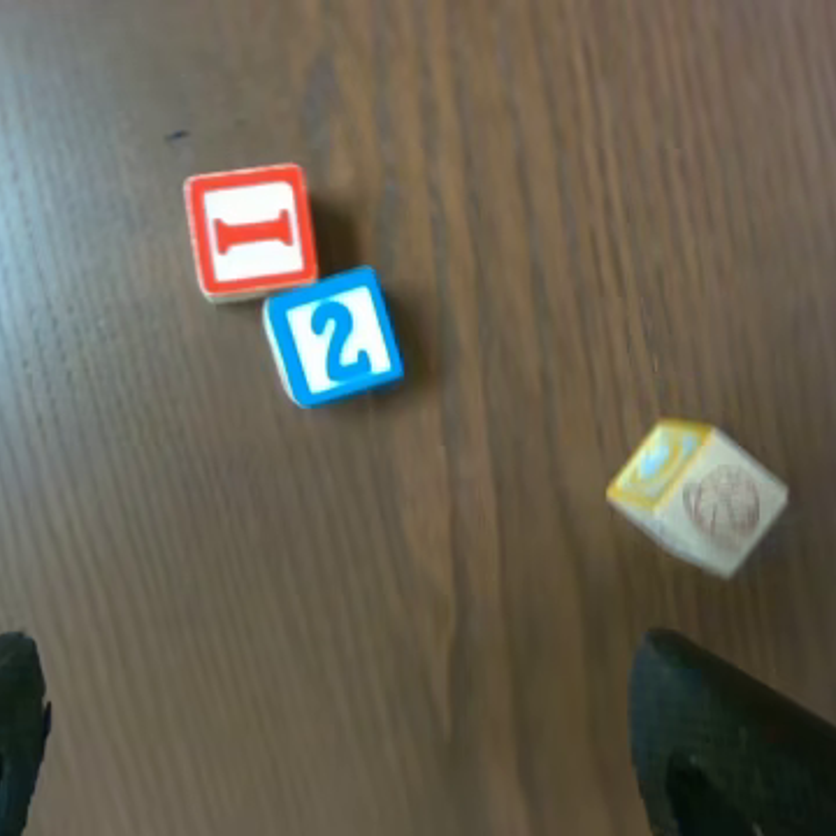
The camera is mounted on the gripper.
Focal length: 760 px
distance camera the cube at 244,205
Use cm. Close to 18.9 centimeters.
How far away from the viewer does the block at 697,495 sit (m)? About 0.208 meters.
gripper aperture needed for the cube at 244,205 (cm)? My estimate is 2.9 centimeters.
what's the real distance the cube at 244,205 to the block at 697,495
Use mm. About 145 millimeters.
